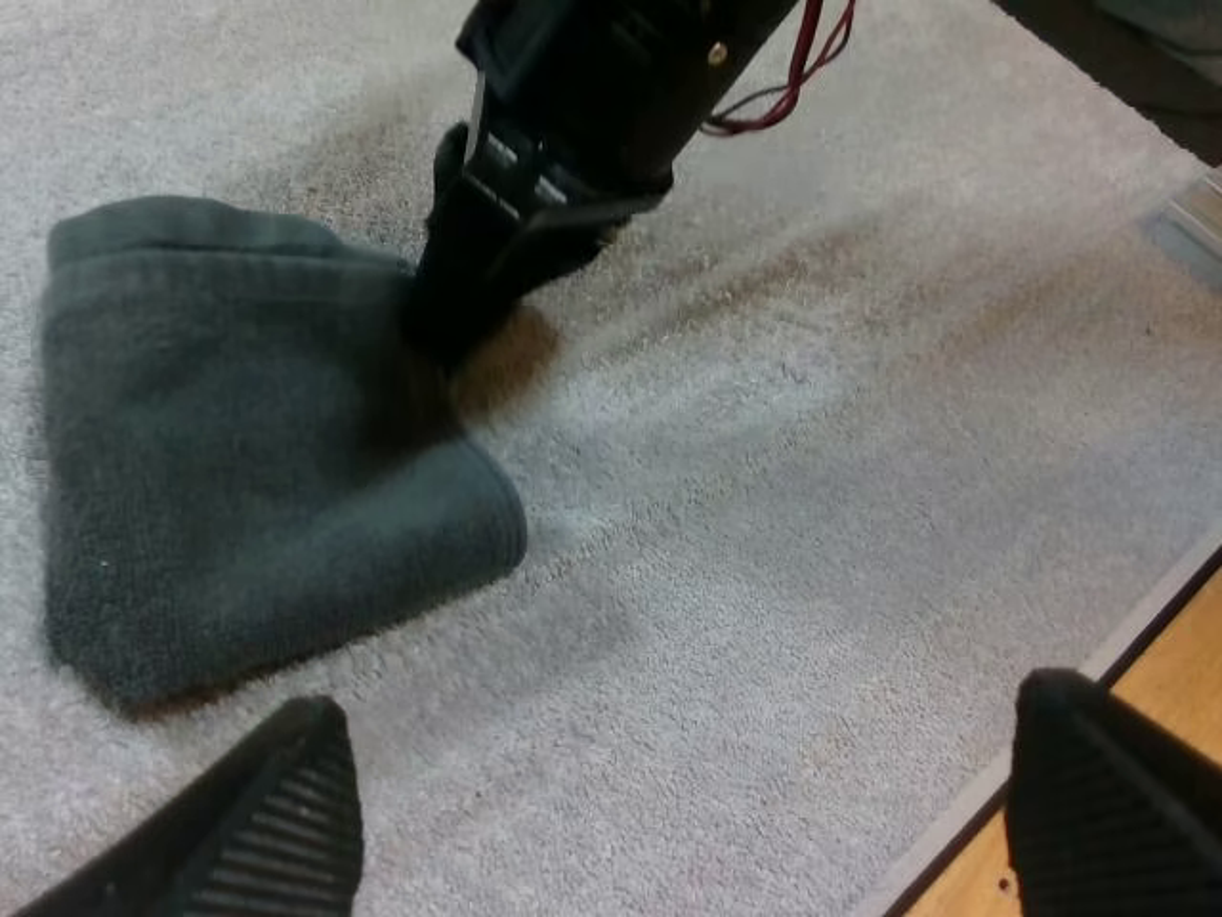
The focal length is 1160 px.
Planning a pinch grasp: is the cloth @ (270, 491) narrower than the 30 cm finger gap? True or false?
True
